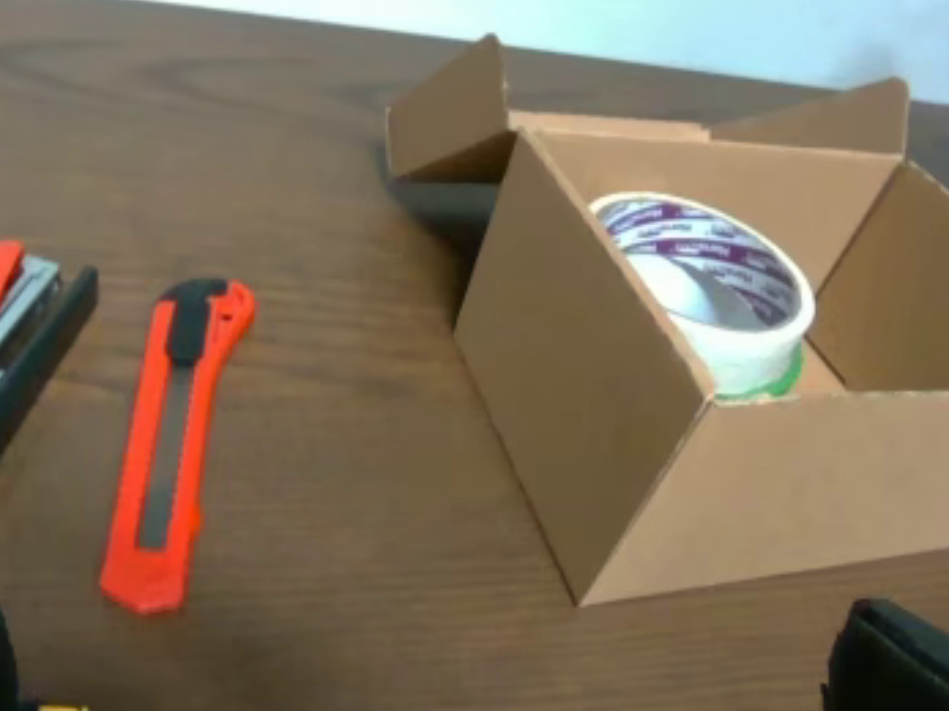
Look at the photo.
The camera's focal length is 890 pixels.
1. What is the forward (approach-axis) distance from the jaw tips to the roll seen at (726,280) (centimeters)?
24.9
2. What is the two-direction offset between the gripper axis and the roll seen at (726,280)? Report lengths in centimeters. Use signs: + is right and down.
12.1, 6.0
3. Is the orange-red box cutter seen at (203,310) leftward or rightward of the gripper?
left
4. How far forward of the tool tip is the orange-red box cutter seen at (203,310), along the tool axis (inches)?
9.4
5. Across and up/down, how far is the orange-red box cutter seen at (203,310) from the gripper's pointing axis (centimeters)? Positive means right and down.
-8.1, 6.9
